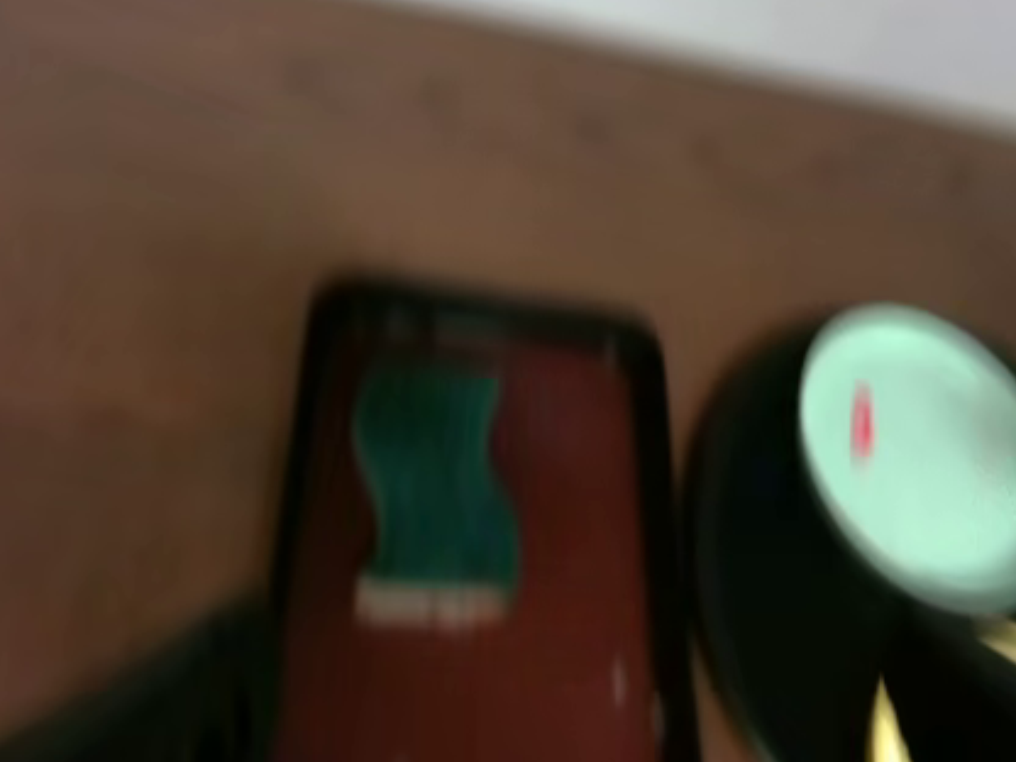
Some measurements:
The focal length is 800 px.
Q1. Could you tell me the width of the green sponge in centimetres? Round it. Use a full sentence.
A1. In reality, the green sponge is 7 cm wide.

Q2. Please report the distance between the lens and the green sponge. Measure in centimetres. Round it. Use a full sentence.
A2. In this image, the depth of the green sponge is roughly 37 cm.

Q3. Figure out the length of the green sponge. Measure in centimetres. Round it. Use a full sentence.
A3. The longest side of the green sponge is approximately 14 cm.

